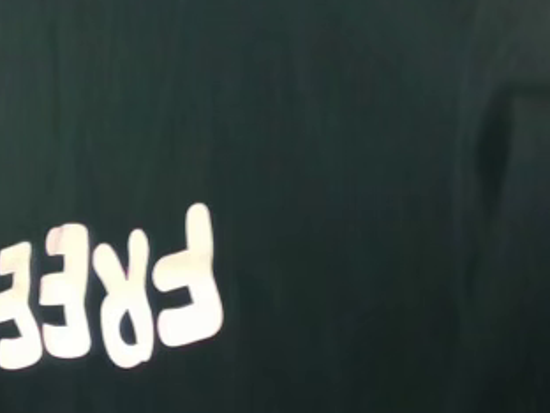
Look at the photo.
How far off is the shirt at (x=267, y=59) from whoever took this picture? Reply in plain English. The depth at the shirt at (x=267, y=59) is 351 mm.
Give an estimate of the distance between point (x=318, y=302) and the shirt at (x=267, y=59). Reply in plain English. Point (x=318, y=302) and the shirt at (x=267, y=59) sit about 83 mm from each other.
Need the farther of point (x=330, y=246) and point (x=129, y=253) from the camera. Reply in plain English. From the camera's viewpoint, the farther of point (x=330, y=246) and point (x=129, y=253) is point (x=129, y=253).
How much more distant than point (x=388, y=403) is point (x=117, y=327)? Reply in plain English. The additional distance from the camera to point (x=117, y=327), beyond point (x=388, y=403), is 97 mm.
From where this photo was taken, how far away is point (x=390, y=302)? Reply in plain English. Relative to the camera, point (x=390, y=302) sits at a depth of 305 mm.
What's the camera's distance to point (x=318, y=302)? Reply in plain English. From the lens, point (x=318, y=302) is about 326 mm away.
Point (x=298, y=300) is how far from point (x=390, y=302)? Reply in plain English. The direct distance between point (x=390, y=302) and point (x=298, y=300) works out to 37 mm.
